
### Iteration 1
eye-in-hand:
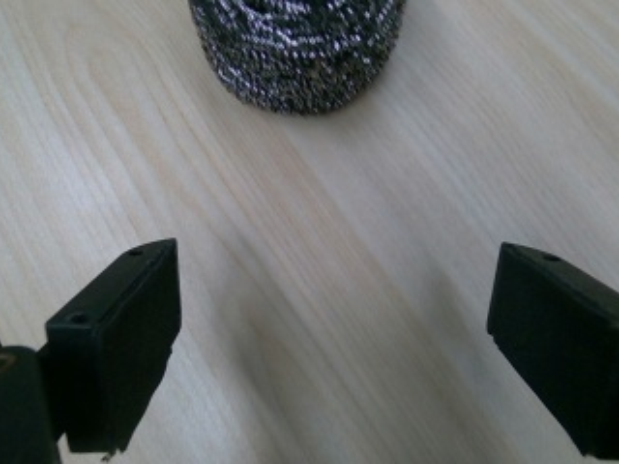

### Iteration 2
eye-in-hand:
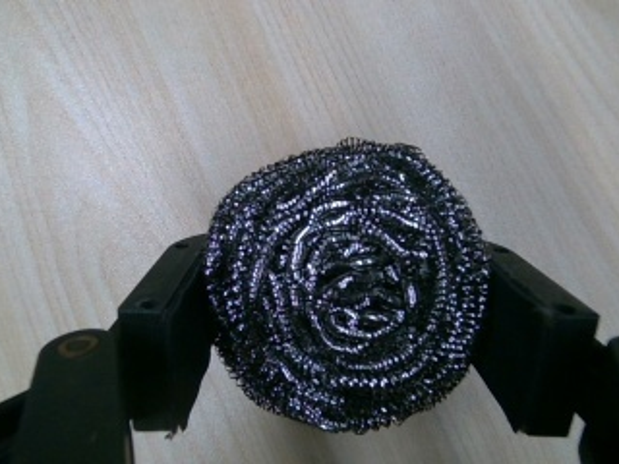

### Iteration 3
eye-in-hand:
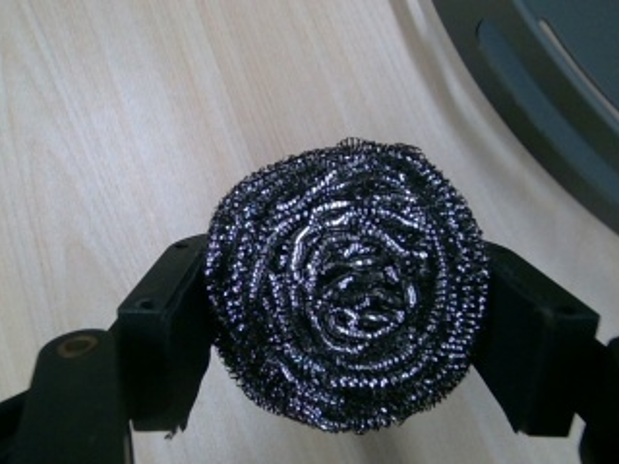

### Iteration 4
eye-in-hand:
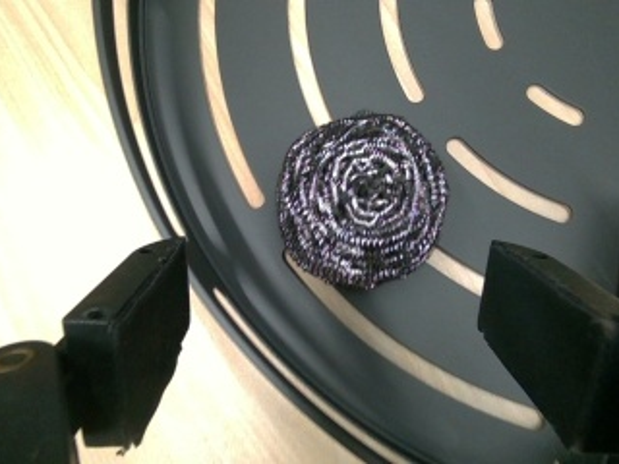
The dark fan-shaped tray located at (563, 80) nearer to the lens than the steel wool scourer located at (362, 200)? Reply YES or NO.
NO.
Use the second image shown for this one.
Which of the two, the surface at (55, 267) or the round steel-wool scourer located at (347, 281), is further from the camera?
surface at (55, 267)
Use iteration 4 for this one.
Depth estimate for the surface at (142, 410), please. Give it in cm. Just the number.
7
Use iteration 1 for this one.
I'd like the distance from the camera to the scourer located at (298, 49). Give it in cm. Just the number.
10
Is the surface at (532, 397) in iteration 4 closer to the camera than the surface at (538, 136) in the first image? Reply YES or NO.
YES.
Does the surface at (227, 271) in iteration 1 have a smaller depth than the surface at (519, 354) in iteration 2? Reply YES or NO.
NO.
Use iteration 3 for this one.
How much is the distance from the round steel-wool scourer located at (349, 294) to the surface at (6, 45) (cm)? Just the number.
19
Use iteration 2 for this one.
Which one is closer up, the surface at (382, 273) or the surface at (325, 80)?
surface at (382, 273)
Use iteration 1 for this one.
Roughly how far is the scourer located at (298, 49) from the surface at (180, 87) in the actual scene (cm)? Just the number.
5
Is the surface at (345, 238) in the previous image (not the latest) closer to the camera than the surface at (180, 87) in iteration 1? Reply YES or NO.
YES.
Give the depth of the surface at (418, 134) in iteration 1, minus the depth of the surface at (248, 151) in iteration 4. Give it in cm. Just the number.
-5
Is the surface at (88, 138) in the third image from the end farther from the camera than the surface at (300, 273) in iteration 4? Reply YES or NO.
NO.
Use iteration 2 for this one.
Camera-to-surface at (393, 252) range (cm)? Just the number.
6
